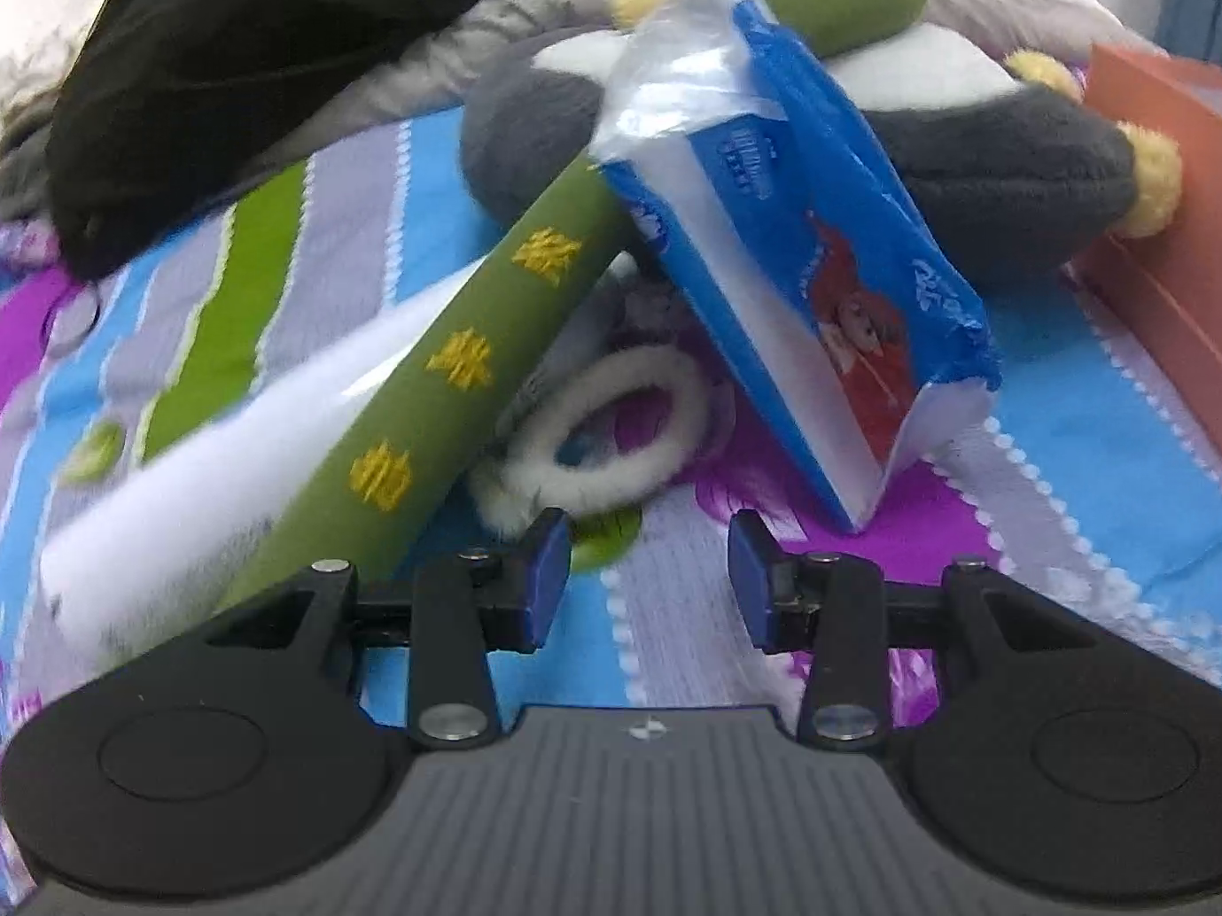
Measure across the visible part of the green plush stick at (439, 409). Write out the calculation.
Real size ~ 3.1 cm
Edges: (392, 373), (485, 445)
Apparent size = sqrt((485 - 392)**2 + (445 - 373)**2) = 118 px
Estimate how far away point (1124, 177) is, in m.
0.20
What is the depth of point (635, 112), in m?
0.16
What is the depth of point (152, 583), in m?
0.14
